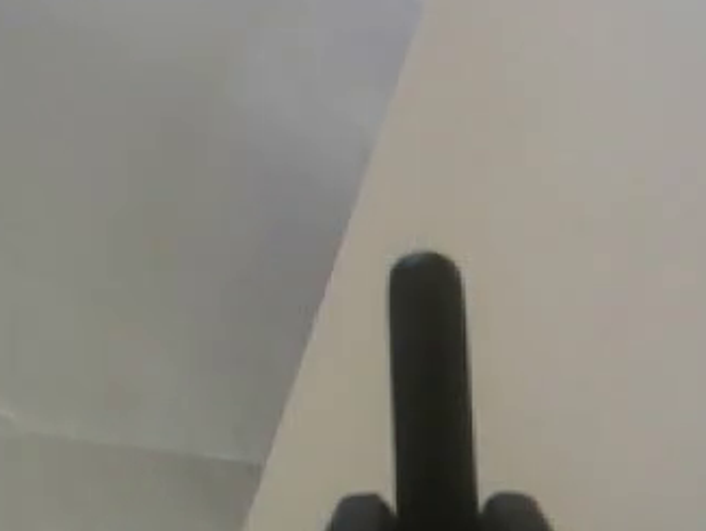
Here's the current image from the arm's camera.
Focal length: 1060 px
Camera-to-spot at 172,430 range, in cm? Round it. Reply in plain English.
Roughly 52 cm.
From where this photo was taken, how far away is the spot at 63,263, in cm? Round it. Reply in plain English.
48 cm from the camera.
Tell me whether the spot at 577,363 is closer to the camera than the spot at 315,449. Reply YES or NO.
YES
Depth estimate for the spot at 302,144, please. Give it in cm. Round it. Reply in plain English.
I'd say 52 cm.
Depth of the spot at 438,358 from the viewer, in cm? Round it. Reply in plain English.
Estimated at 12 cm.
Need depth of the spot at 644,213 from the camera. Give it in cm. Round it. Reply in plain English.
Close to 30 cm.
